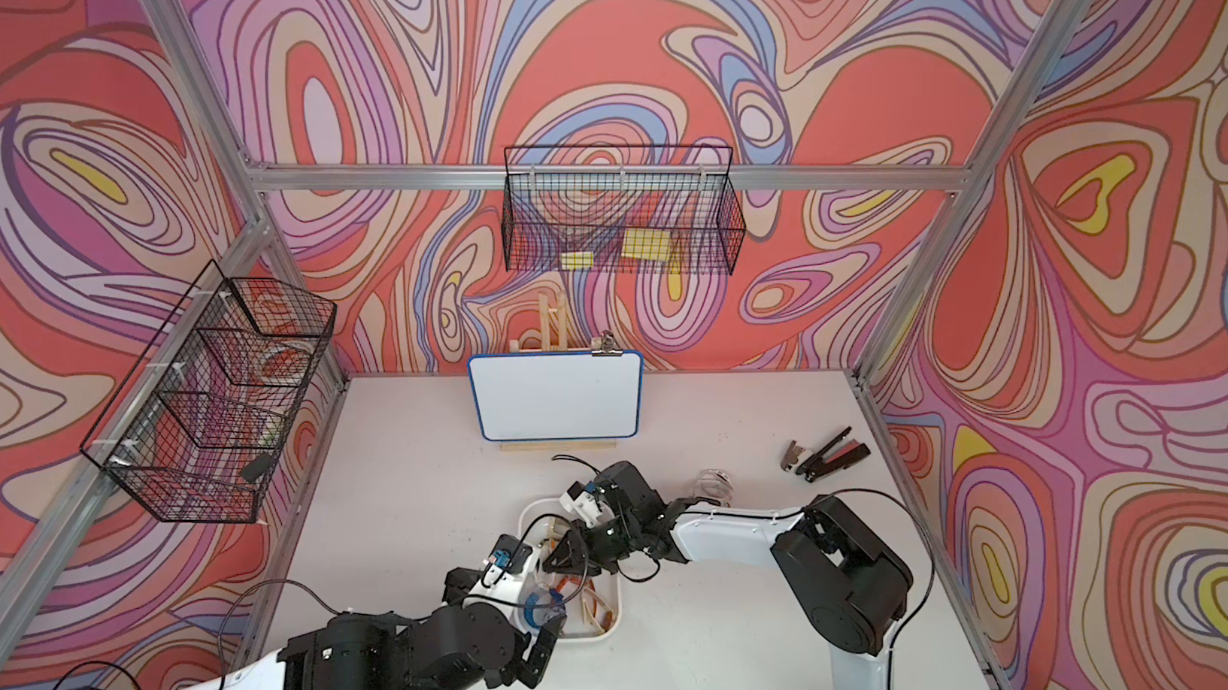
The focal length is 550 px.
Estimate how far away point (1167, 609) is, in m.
0.623
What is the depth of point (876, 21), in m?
0.767
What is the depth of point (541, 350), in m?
0.937
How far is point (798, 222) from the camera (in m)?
1.004
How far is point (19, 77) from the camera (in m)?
0.549
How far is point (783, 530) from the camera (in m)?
0.558
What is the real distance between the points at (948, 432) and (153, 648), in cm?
128.9
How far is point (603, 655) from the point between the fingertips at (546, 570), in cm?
15.5
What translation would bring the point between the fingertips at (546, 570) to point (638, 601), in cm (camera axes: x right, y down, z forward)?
15.0, 6.2, 3.8
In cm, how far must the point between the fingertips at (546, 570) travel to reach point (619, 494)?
21.1
